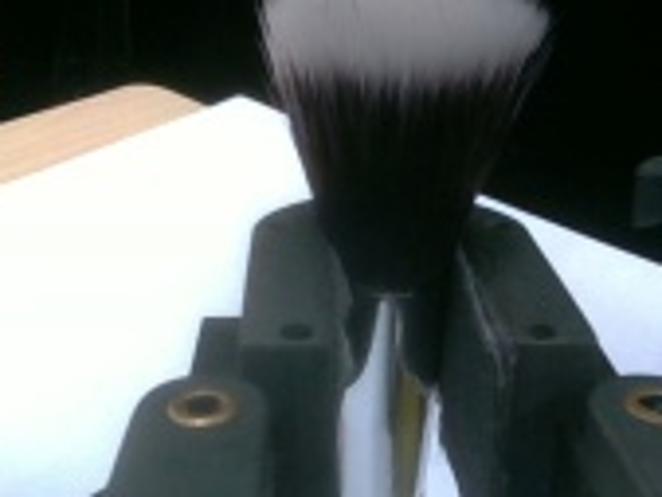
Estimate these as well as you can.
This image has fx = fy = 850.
Question: Can you measure point (21, 491) to point (620, 197)?
[A] 197 cm
[B] 95 cm
[C] 46 cm
[D] 22 cm
Answer: [B]

Question: Is it more than 6.3 cm from the camera to the makeup brush at pixel (401, 123)?
[A] No
[B] Yes
Answer: [B]

Question: Looking at this photo, what's the depth of point (56, 154)?
[A] 126 cm
[B] 27 cm
[C] 58 cm
Answer: [C]

Question: Less than 19 cm between the lens and point (522, 420)?
[A] Yes
[B] No
Answer: [A]

